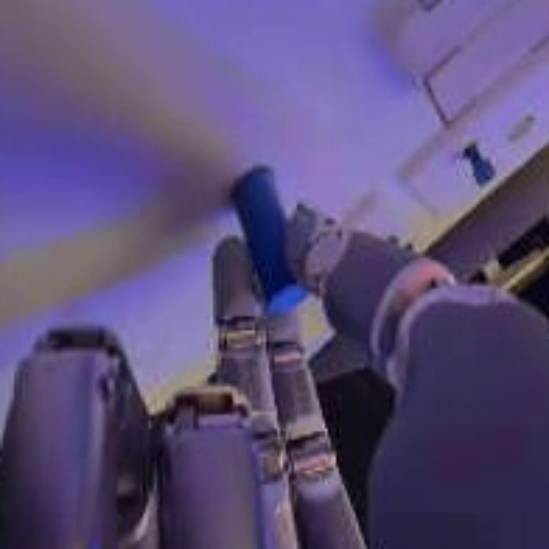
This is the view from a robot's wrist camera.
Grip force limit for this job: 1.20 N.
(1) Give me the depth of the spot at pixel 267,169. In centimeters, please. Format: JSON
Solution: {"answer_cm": 13.5}
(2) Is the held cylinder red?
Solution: No, it's blue.
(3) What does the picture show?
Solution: A grey robotic hand grips a small cylindrical object under purplish light, with a blurry pale surface and box-like shapes behind it.
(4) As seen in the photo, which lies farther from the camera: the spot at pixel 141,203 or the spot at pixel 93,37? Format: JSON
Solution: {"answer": "spot at pixel 141,203"}
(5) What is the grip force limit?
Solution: The grip force limit is 1.20 N.
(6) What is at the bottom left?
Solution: Those are grey jointed fingers of the robot hand.
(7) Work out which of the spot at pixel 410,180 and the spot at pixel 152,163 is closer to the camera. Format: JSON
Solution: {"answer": "spot at pixel 152,163"}
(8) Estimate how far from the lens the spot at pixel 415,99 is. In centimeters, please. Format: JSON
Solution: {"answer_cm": 16.1}
